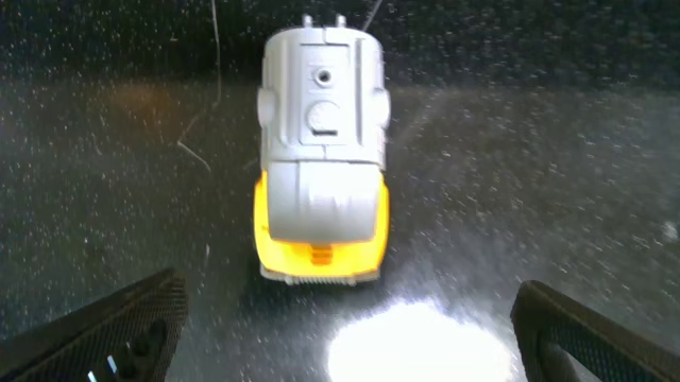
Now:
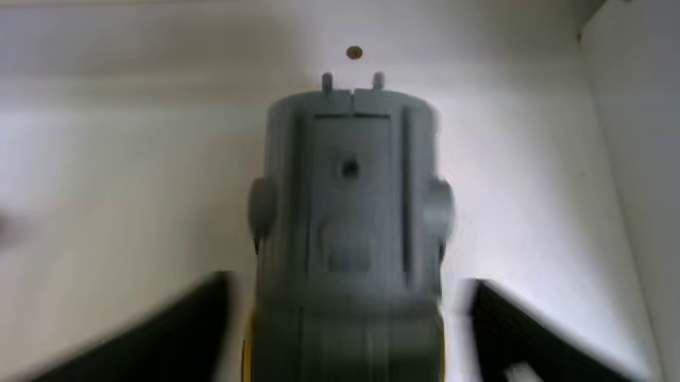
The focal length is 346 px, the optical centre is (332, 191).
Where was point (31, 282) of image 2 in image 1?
out of view
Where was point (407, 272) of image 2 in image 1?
moved
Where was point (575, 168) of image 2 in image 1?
out of view
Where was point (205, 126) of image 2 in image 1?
out of view
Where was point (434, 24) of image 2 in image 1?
out of view
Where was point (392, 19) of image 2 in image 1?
out of view
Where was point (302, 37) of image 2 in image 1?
out of view
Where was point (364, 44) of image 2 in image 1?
out of view
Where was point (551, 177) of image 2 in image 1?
out of view
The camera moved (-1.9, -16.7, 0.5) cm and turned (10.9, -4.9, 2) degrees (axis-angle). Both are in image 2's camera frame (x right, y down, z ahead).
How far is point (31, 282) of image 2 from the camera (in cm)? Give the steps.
Same point in image 1: out of view, so can't triangulate
Estimated depth: about 14.3 cm
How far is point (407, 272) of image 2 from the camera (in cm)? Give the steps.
Same point in image 1: it moved, so can't triangulate
Estimated depth: about 8.1 cm
